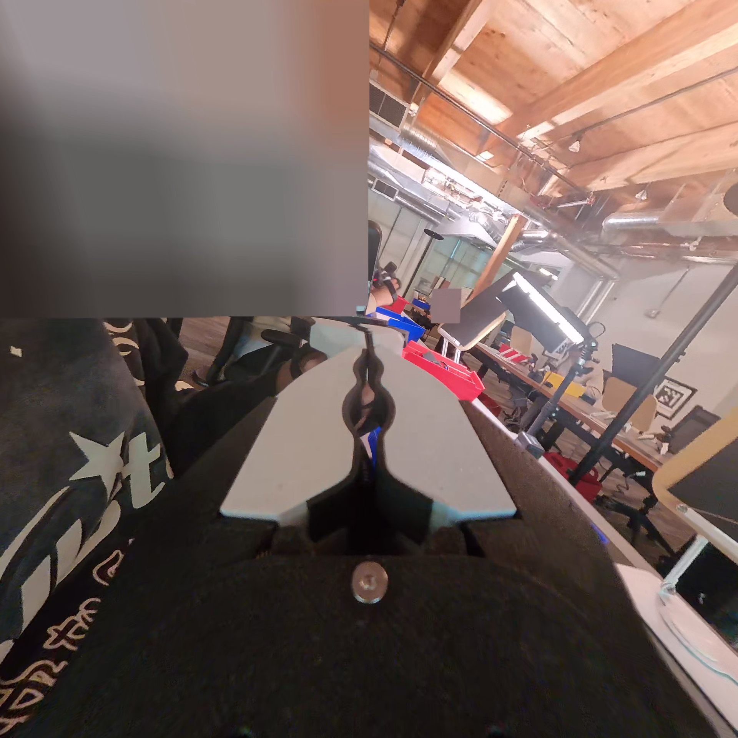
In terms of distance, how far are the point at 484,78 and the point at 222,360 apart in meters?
4.53

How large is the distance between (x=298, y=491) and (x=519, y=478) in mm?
50

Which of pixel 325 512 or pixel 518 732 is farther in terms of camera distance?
pixel 325 512

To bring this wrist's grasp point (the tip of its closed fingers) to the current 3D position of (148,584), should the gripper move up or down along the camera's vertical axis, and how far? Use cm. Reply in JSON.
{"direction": "down", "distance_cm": 4.5}

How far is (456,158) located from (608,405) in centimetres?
385.5

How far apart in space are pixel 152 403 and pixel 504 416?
151.92 inches

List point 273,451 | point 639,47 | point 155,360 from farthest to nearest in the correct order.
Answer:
point 639,47, point 155,360, point 273,451

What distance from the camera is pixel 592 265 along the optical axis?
16.370ft

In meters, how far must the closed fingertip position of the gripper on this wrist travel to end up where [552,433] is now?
2.85

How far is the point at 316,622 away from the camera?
0.04 metres

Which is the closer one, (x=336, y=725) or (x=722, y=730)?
(x=336, y=725)

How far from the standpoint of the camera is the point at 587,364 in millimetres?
934

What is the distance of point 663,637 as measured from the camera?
0.44m

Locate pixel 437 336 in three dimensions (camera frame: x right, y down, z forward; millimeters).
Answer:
(858, -401, 3871)

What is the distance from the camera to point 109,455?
0.23 metres

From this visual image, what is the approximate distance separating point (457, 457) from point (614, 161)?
5.45 m

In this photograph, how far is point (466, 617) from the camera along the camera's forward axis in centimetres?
4.6

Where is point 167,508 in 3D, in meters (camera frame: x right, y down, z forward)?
(-0.042, 0.029, 0.065)

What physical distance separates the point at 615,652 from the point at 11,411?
0.30 m

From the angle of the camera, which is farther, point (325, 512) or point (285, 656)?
point (325, 512)

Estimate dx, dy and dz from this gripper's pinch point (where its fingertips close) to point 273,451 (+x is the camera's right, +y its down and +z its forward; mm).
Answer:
(-24, 29, -67)

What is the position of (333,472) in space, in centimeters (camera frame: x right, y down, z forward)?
(-0.8, 2.4, 7.2)

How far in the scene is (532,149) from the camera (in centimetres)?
440.0

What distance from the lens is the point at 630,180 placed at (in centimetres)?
356.1

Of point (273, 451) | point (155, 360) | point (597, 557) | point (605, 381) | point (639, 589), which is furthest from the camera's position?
point (605, 381)

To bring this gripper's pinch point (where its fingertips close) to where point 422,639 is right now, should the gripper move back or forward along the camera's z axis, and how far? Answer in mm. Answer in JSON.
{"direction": "back", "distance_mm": 101}

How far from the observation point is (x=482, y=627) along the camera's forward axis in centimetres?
4.5
